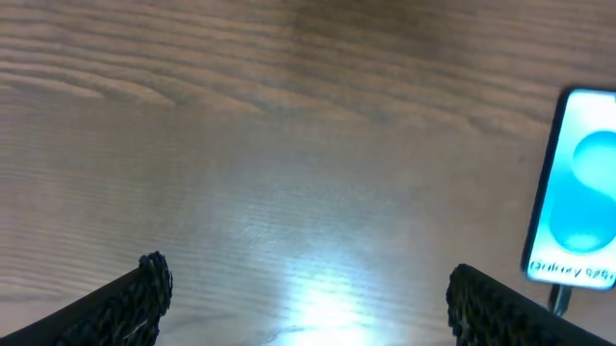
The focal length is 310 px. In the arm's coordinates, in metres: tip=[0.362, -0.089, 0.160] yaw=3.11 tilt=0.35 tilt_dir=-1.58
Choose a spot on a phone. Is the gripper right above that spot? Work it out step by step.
Phone: pixel (570, 248)
Where the gripper would land: (310, 192)
Error right in the picture: about 0.216 m
Error up in the picture: about -0.043 m
Picture right, in the arm's axes = (cos(yaw), sin(yaw)) = (cos(3.11), sin(3.11)) = (-1.000, 0.032)
Picture up, in the arm's axes = (-sin(yaw), cos(yaw)) = (-0.032, -1.000)
Move = error right * picture right + error up * picture up = 0.216 * (-1.000, 0.032) + (-0.043) * (-0.032, -1.000) = (-0.215, 0.050) m
New position = tip + move = (0.362, -0.089) + (-0.215, 0.050) = (0.147, -0.039) m
Distance to move = sqrt((-0.215)^2 + 0.050^2) = 0.221 m
Lined up (within 0.02 m)? 0.221 >= 0.02, so no
